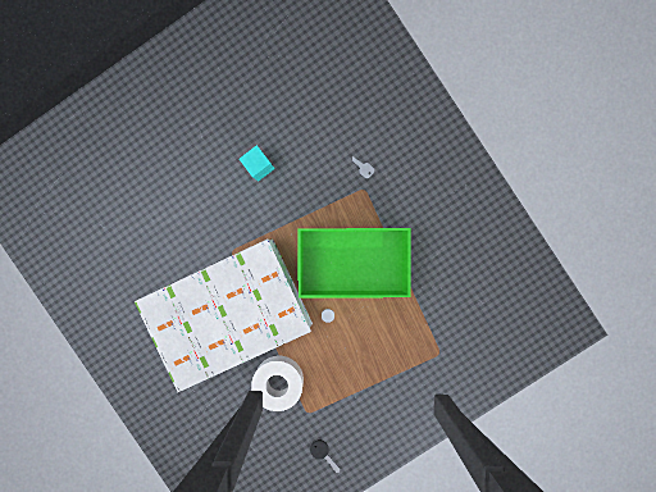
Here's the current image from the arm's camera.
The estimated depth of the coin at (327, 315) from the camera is 42.7 cm.
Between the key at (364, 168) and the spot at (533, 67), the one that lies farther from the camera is the spot at (533, 67).
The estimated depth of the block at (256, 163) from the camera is 39.5 cm.
